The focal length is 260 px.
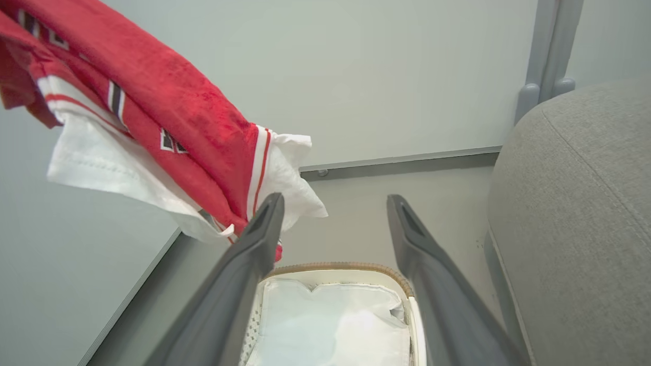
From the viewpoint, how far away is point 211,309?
0.202 feet

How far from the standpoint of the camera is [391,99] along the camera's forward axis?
2.068ft

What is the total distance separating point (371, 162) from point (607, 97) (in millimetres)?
524

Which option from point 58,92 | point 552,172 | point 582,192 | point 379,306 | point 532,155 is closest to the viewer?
point 58,92

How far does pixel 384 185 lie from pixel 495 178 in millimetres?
376

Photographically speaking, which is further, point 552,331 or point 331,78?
point 331,78

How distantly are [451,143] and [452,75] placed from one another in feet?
0.589

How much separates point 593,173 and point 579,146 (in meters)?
0.040

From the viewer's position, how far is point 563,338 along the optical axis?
0.768 feet

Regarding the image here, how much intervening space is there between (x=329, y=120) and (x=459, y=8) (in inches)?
14.54

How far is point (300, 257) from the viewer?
65.8 cm

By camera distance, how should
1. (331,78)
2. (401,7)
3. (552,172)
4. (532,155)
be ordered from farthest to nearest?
(331,78) > (401,7) > (532,155) > (552,172)

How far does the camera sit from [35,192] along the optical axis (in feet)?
1.499

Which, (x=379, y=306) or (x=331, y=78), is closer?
(x=379, y=306)

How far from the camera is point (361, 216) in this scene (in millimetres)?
707

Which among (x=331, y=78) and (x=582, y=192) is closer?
(x=582, y=192)

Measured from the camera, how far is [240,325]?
68 mm

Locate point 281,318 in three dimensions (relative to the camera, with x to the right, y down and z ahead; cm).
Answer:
(-8.0, 24.7, 47.0)

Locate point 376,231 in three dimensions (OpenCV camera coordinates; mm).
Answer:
(128, 124, 655)

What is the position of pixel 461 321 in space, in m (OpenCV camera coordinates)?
(0.031, 0.032, 0.059)

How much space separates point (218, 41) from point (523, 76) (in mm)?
697

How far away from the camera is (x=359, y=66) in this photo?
592 mm

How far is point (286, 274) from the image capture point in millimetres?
463
